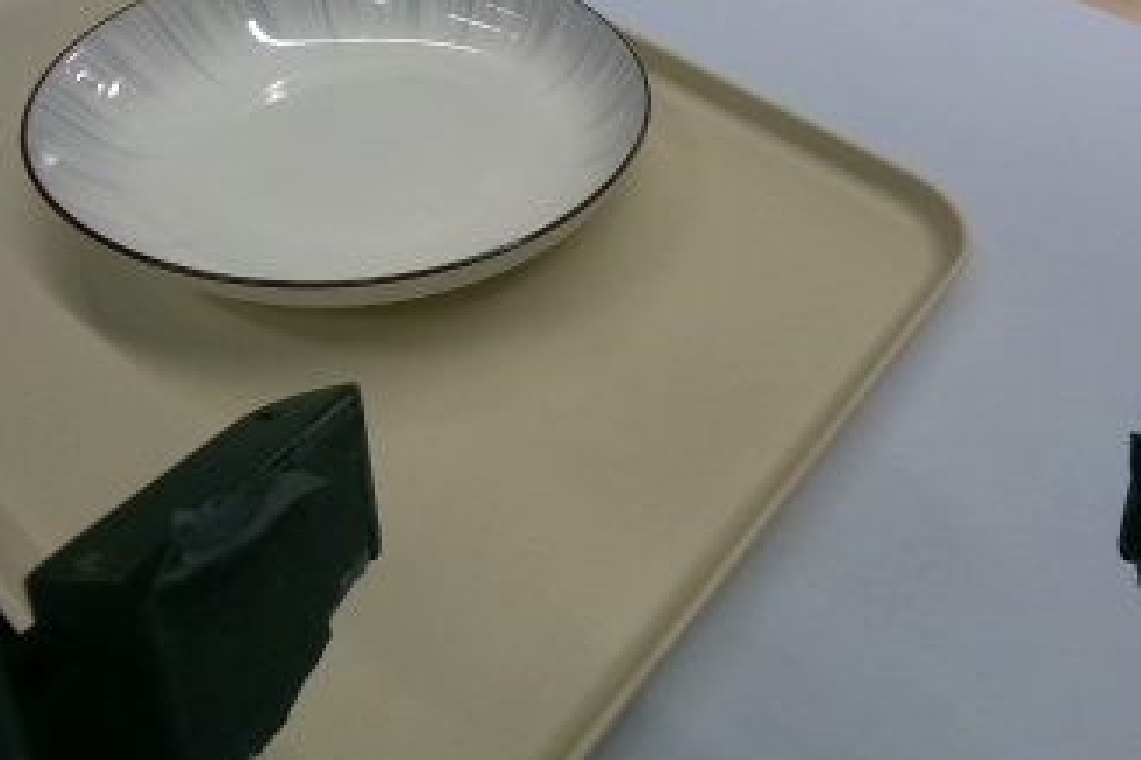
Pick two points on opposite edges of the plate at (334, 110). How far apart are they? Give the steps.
True span ≈ 17.6 cm
Opposite edges: (26, 120), (645, 120)
Span in pixels = 645 − 26 = 619 px
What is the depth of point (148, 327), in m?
0.212
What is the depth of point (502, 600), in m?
0.174
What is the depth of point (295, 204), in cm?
24.2
